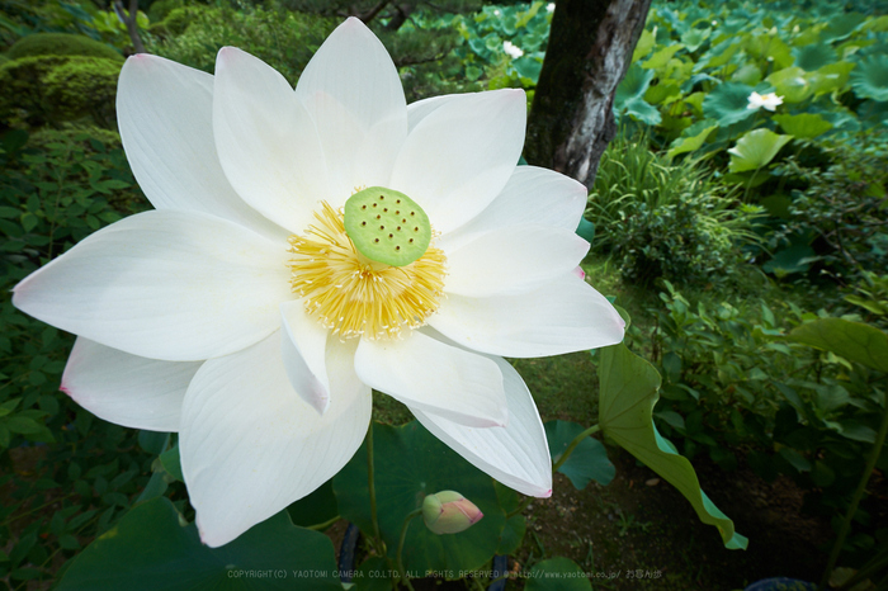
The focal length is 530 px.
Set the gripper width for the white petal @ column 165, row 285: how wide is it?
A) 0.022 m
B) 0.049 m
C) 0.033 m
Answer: B
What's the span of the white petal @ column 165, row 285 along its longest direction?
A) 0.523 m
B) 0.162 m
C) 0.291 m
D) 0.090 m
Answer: D
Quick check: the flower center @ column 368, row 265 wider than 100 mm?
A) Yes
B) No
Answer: B
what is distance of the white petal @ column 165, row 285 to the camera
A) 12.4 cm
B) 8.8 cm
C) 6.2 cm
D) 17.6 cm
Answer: D
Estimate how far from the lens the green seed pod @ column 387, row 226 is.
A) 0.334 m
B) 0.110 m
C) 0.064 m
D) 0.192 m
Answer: D
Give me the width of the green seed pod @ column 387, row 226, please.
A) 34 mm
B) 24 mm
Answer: A
